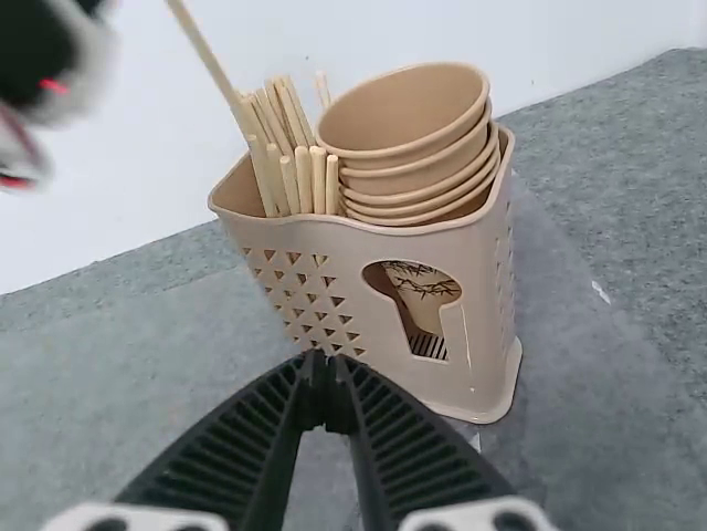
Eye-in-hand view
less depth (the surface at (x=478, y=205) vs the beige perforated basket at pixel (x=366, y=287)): the surface at (x=478, y=205)
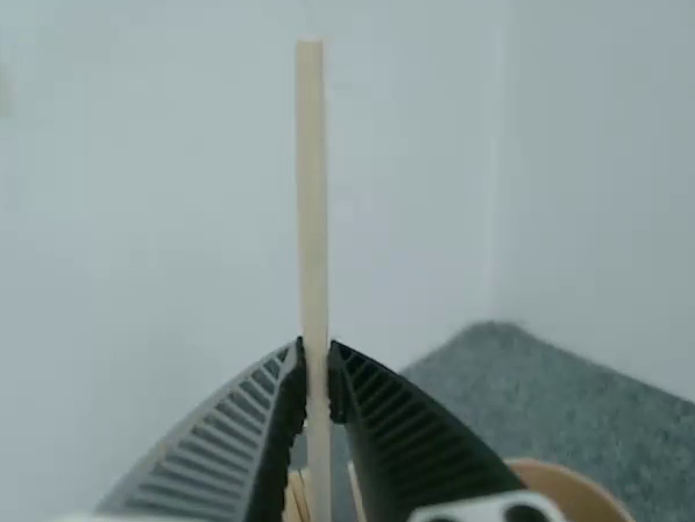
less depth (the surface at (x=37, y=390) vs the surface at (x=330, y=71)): the surface at (x=37, y=390)
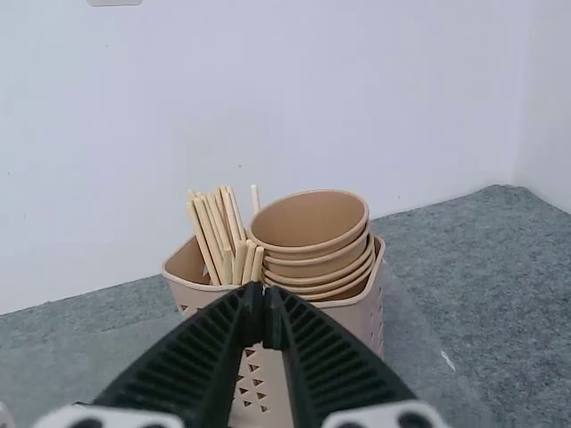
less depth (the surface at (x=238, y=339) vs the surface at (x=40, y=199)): the surface at (x=238, y=339)
